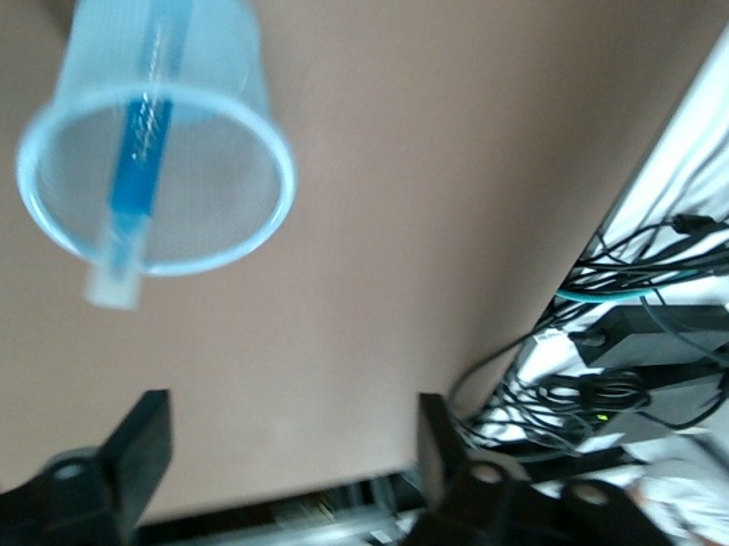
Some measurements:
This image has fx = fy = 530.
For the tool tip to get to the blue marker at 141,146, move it 58mm left, 84mm up and 33mm forward.
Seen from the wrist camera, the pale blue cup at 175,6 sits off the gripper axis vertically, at 132mm up.
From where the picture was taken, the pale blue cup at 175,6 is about 180mm away.
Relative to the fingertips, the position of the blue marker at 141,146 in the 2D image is higher.
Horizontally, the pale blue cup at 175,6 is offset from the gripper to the left.
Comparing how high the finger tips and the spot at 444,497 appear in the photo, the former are higher.
